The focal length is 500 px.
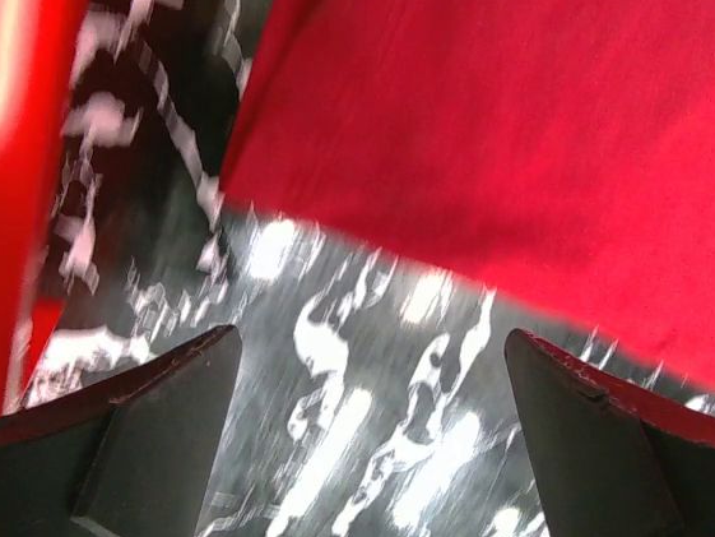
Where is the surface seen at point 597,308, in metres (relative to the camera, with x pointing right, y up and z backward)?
(0.098, -0.016, -0.198)

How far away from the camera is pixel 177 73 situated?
0.130 metres

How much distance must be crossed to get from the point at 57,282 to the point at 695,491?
16.5 cm

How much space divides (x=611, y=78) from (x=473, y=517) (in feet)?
0.764

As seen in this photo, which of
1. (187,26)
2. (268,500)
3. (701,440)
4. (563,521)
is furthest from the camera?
(268,500)

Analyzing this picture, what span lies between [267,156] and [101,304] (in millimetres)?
73

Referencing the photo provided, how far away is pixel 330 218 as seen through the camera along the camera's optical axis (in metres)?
0.157

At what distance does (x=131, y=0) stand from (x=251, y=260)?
7.7 cm

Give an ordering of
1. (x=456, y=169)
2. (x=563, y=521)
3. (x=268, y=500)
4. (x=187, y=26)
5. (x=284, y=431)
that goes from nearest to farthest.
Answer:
(x=563, y=521) → (x=187, y=26) → (x=456, y=169) → (x=284, y=431) → (x=268, y=500)

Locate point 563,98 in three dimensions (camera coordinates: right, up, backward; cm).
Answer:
(6.4, 5.2, -15.1)

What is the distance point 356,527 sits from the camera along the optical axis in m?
0.255

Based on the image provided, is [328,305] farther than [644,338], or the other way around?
[644,338]

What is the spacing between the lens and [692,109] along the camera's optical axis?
161 mm

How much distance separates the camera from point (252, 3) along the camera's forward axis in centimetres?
12.5

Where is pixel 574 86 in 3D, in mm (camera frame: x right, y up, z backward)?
(66, 56, -150)

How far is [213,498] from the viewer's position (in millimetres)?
220

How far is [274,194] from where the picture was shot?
5.90 inches

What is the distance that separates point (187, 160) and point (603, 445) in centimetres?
12.4

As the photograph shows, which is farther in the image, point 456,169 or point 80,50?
point 456,169

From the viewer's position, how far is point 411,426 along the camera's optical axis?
22.1 cm

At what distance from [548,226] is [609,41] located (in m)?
0.061

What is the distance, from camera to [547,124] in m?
0.155
